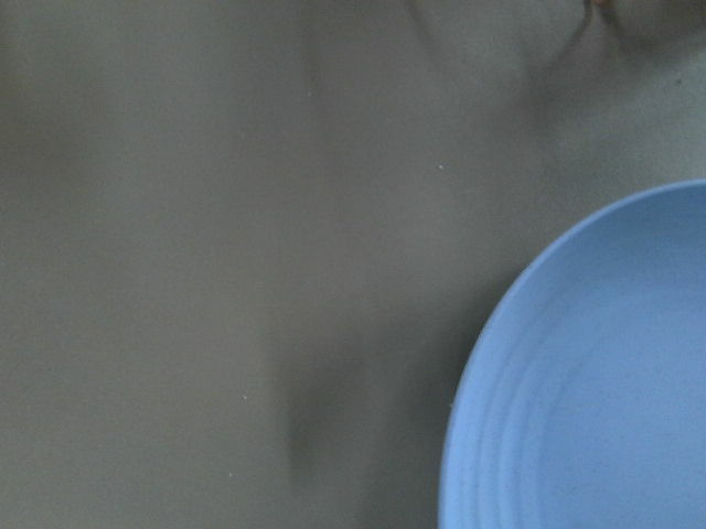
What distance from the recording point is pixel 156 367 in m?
0.176

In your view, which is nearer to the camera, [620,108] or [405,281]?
[405,281]

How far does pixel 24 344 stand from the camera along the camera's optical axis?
17.1 centimetres

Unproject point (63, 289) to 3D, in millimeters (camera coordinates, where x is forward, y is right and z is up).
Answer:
(176, -99, -8)

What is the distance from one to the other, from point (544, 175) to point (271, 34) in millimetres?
121

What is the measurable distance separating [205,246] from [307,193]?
0.042 meters

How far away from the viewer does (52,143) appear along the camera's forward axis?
182mm

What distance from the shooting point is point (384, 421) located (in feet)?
0.604

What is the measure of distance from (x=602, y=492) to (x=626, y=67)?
174 mm

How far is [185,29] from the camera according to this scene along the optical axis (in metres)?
0.195

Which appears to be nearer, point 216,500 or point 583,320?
point 216,500

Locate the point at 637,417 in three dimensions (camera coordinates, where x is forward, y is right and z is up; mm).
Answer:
(196, 109, -58)

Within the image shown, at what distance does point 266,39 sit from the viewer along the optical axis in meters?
0.198

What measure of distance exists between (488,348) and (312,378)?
0.062 metres

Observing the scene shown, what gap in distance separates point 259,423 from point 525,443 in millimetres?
96

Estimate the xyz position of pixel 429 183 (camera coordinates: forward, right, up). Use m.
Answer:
(0.199, 0.030, 0.032)

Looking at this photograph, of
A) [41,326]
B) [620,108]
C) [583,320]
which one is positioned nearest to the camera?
[41,326]

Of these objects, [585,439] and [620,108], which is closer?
[585,439]

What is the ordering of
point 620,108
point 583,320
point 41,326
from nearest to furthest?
point 41,326 < point 583,320 < point 620,108

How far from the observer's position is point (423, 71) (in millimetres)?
206

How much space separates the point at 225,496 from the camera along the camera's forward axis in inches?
6.83

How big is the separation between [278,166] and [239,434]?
9.7 cm

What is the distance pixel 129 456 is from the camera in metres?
0.171
